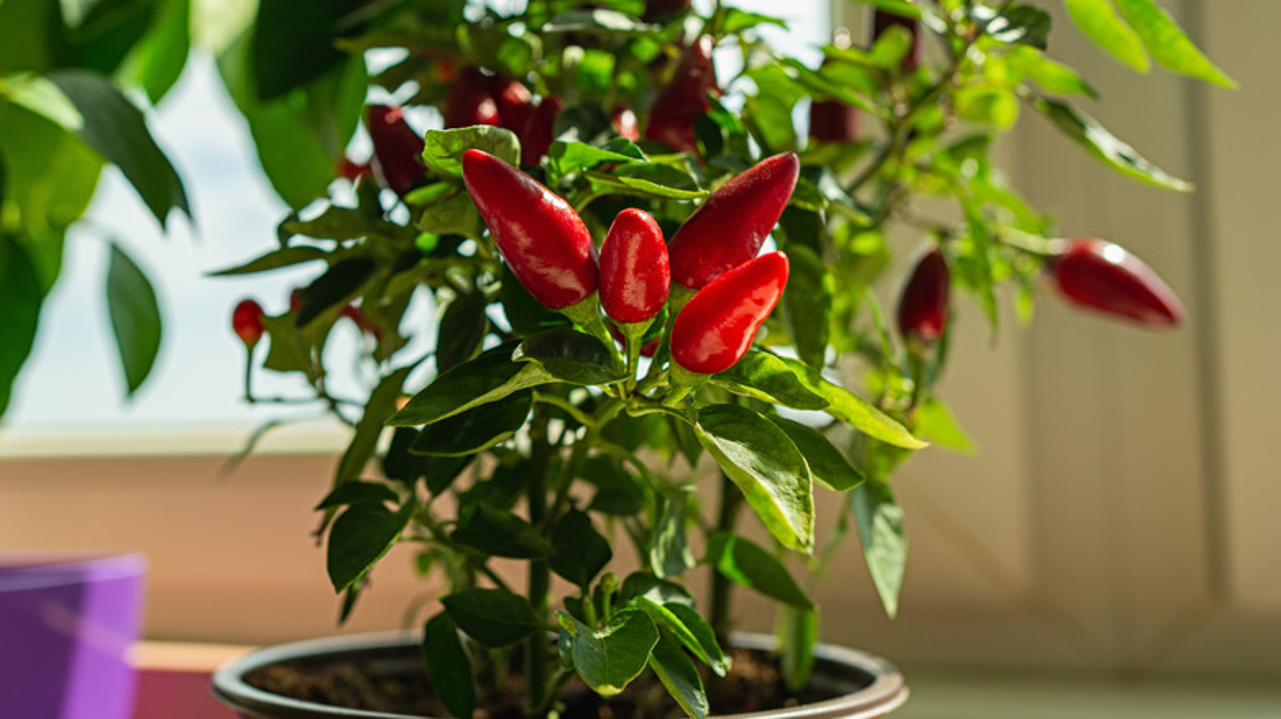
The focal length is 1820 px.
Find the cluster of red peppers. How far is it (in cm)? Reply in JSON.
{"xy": [647, 258], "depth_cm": 28.5}
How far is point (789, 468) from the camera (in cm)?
28.5
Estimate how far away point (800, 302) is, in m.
0.36
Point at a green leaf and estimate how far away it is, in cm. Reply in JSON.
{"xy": [470, 388], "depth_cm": 29.1}
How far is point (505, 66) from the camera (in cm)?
39.6
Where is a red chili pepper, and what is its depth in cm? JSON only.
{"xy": [532, 230], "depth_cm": 29.1}
